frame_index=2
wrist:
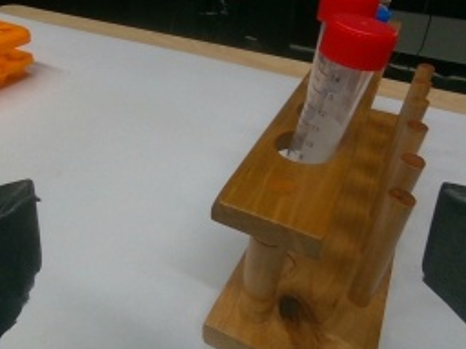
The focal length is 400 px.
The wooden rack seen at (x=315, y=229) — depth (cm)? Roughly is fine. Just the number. 12
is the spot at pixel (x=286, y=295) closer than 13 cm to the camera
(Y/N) N
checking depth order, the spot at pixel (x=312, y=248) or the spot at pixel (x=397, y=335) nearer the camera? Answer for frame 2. spot at pixel (x=312, y=248)
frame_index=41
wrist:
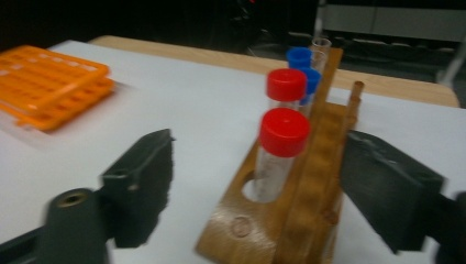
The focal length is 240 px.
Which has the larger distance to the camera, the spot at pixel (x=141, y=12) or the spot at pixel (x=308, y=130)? spot at pixel (x=141, y=12)
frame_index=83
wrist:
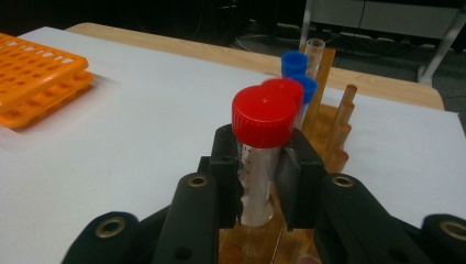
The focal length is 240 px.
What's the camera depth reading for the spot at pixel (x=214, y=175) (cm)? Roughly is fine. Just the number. 7
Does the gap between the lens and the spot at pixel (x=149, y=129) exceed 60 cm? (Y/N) N
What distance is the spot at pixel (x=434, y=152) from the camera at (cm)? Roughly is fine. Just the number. 25
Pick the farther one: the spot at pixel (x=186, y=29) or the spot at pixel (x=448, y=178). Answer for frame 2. spot at pixel (x=186, y=29)
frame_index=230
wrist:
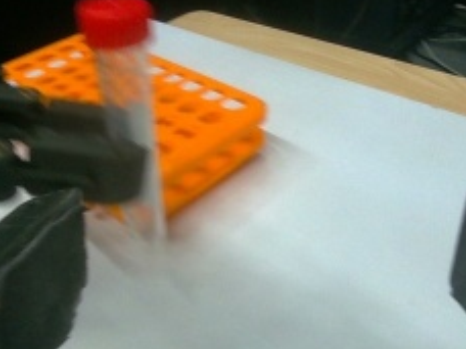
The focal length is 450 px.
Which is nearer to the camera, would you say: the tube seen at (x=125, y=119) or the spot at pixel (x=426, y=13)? tube seen at (x=125, y=119)
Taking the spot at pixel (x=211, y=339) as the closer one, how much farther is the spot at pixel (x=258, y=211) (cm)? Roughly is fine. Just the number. 7
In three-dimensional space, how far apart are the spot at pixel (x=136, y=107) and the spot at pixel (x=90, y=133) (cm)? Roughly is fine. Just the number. 3
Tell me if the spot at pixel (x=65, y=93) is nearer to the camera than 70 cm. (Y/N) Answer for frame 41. Y
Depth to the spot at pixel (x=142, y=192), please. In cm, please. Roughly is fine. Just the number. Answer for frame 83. 23
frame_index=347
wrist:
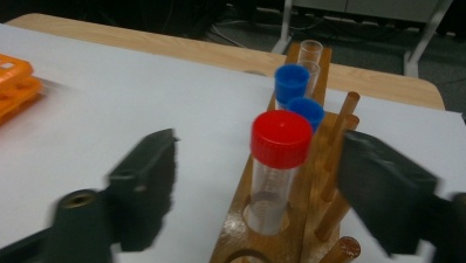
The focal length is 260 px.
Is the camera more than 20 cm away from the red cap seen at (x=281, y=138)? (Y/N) N
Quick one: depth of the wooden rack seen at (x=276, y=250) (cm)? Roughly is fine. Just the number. 11
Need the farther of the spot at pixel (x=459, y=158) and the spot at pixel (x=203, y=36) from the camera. spot at pixel (x=203, y=36)
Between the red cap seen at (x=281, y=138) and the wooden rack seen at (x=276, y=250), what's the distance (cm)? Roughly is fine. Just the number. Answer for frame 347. 5
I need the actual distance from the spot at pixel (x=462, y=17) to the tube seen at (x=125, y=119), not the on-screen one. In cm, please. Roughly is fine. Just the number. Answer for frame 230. 211
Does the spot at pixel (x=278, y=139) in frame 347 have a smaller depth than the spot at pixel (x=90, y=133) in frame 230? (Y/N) Y
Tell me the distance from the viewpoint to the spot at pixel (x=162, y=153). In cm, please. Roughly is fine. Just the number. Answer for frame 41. 8
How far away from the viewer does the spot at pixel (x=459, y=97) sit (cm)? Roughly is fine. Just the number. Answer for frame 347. 128
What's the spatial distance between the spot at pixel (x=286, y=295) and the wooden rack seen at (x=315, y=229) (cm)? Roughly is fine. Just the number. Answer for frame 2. 8
